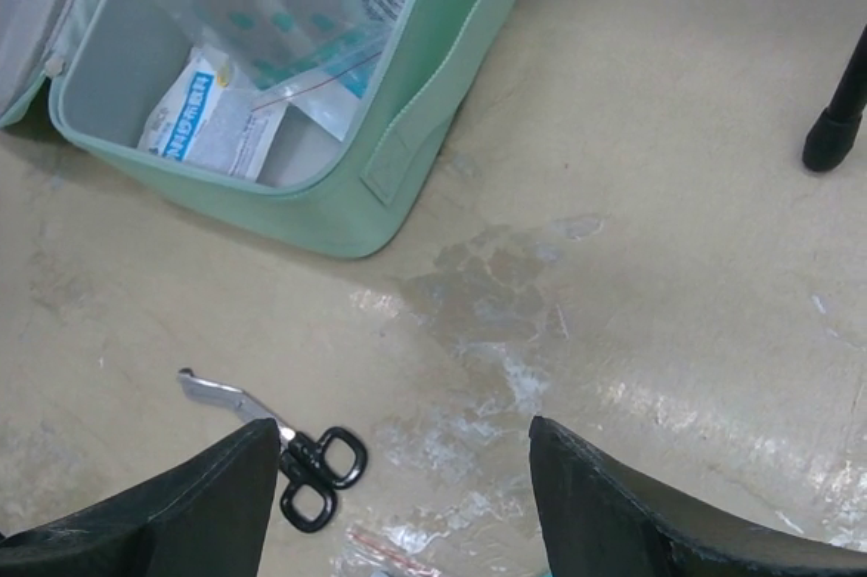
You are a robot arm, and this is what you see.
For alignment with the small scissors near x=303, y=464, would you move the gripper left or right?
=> left
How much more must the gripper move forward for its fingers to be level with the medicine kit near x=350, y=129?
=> around 17.2 cm
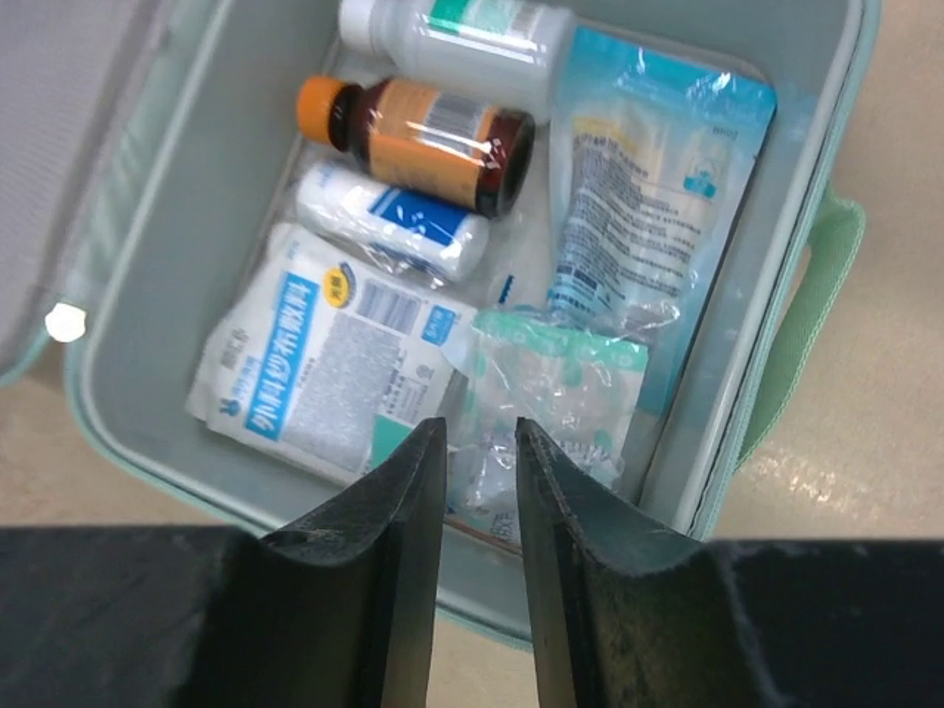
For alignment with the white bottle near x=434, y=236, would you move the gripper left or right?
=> left
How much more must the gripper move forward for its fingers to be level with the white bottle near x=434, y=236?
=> around 11.1 cm
